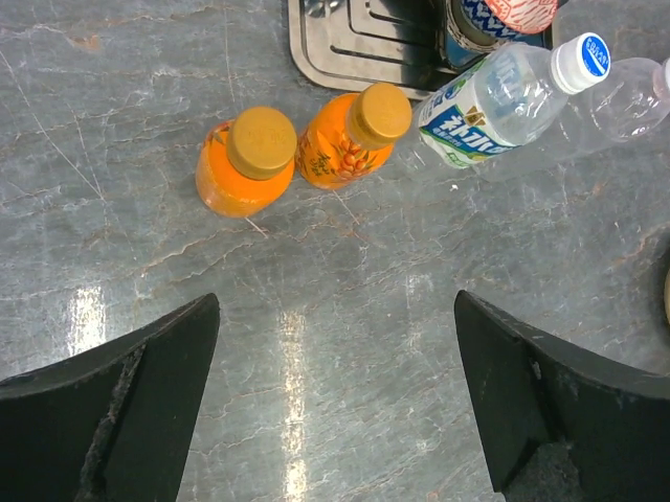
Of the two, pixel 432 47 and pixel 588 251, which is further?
pixel 588 251

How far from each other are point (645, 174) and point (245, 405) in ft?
2.002

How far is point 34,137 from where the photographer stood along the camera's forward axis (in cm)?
29.3

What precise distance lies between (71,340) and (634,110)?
0.444 m

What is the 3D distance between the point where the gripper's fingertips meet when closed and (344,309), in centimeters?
23.2

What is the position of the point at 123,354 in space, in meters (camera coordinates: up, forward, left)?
(-0.023, 0.091, 0.049)

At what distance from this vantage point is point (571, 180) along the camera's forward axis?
512mm

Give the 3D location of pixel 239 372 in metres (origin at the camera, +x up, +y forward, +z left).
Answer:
(-0.100, 0.338, 0.084)

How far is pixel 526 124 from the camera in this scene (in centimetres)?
27.9

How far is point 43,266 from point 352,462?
0.299 metres

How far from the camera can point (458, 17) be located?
424 mm

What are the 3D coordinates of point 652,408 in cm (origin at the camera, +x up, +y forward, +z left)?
(-2.1, 5.6, -4.3)

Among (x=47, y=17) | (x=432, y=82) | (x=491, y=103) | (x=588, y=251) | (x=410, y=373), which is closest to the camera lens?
(x=491, y=103)

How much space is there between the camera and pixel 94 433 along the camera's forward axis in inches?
2.97

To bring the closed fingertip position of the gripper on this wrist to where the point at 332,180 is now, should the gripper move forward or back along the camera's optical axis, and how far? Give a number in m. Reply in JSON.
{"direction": "forward", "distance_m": 0.192}

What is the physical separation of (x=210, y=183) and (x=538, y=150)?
0.283m

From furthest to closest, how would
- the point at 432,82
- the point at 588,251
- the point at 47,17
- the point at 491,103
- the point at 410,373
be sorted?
the point at 588,251 > the point at 432,82 > the point at 410,373 > the point at 47,17 > the point at 491,103

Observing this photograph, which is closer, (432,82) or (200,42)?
(200,42)

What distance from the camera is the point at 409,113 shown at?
0.280 m

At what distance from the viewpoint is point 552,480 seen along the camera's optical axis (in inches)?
3.24

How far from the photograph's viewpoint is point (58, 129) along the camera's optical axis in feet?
0.981

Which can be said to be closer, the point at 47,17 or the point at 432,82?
the point at 47,17

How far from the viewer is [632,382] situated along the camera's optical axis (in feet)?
0.238

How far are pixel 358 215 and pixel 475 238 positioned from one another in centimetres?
14.2

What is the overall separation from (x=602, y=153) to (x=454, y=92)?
0.355 m

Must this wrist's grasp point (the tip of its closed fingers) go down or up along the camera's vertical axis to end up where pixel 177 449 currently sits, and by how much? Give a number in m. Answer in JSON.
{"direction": "down", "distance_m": 0.036}

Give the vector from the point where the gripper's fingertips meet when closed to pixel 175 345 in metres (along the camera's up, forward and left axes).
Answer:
(-0.007, -0.038, 0.044)
